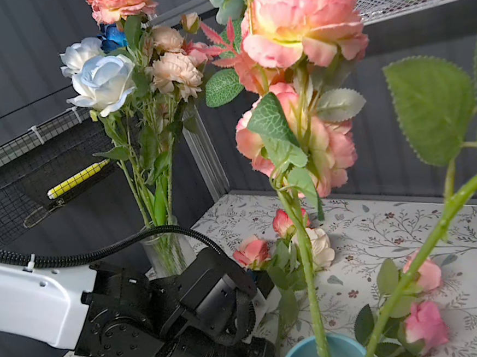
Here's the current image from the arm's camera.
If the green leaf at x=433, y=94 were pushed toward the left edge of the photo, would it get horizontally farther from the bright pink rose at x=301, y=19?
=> No.
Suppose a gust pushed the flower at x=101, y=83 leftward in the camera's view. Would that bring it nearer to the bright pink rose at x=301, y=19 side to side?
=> No.
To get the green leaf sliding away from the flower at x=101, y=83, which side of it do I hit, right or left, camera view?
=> Left.
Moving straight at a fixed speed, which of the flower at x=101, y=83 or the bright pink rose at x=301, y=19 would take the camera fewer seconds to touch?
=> The bright pink rose.
